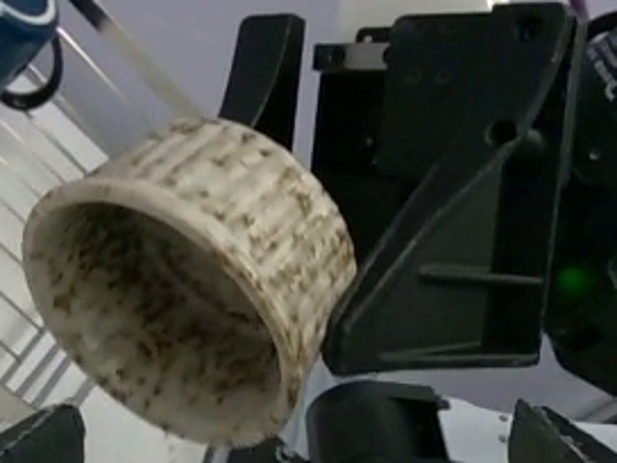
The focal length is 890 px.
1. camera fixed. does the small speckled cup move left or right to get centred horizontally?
Right
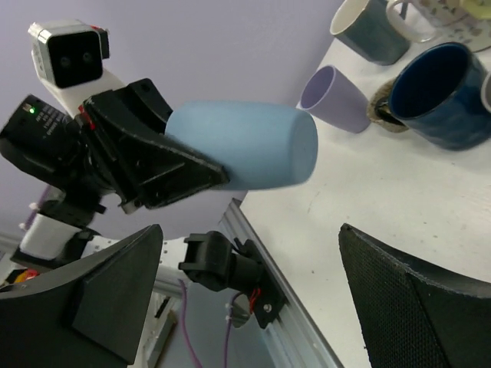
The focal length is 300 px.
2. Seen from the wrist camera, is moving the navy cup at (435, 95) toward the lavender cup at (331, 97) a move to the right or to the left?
Left
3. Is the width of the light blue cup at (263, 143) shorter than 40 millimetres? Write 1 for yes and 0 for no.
0
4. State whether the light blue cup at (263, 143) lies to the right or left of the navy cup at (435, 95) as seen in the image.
Left
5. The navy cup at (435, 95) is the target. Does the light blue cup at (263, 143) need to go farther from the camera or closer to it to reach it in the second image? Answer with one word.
Farther
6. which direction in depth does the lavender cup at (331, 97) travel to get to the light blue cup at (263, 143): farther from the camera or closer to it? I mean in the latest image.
Closer
